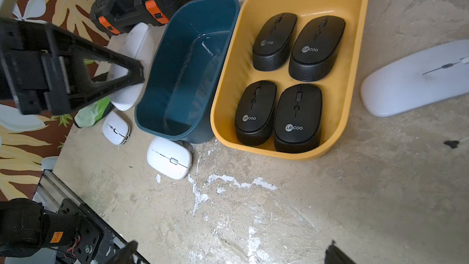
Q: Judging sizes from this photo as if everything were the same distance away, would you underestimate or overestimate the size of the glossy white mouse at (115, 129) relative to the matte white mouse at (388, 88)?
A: underestimate
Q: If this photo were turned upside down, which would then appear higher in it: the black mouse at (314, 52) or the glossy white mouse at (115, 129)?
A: the glossy white mouse
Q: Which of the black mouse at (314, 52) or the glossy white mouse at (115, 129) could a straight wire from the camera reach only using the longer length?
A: the glossy white mouse
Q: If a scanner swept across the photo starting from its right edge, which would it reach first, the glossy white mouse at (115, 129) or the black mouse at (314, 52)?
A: the black mouse
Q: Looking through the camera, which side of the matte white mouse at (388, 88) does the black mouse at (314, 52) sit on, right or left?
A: left
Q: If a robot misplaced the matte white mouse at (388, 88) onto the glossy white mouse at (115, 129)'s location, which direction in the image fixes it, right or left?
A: right
